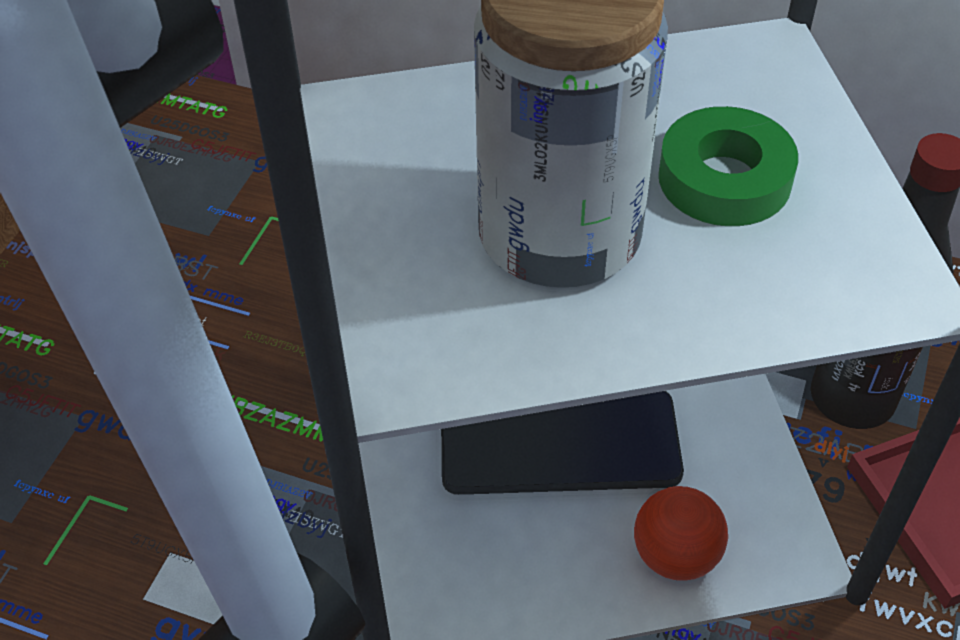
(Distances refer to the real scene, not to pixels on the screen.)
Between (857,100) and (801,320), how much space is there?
54.1 cm

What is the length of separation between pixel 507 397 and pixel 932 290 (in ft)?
0.688

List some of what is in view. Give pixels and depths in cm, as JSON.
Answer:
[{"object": "phone", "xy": [567, 449], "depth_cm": 82.5}]

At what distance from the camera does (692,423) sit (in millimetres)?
846

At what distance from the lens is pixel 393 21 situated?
1164 mm

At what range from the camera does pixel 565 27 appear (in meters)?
0.477

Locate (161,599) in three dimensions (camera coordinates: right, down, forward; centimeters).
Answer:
(-20.0, 17.6, 77.4)

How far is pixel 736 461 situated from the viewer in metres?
0.827

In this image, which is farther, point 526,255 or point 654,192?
point 654,192

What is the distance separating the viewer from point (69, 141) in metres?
0.354

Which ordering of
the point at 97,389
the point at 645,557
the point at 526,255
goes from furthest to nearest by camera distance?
the point at 97,389
the point at 645,557
the point at 526,255

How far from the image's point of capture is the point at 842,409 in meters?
0.838

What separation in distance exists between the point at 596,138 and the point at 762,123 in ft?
0.514

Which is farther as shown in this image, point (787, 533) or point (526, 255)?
point (787, 533)

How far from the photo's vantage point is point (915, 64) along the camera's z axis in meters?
1.001

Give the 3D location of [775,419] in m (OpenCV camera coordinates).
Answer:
(0.203, 0.068, 0.848)

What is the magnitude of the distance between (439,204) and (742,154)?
6.23 inches

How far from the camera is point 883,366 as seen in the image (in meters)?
0.792
